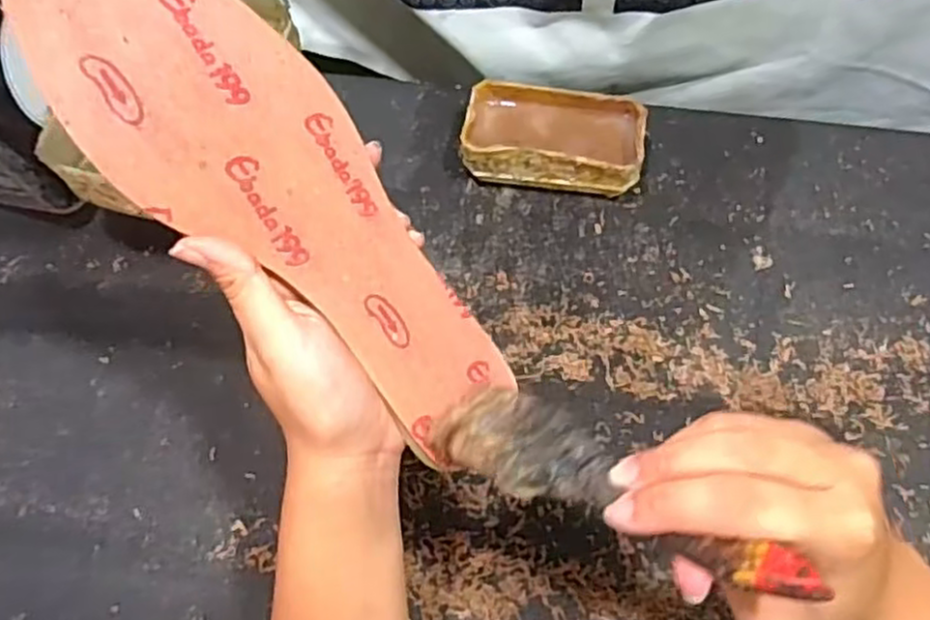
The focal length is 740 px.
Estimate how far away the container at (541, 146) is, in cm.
53.3
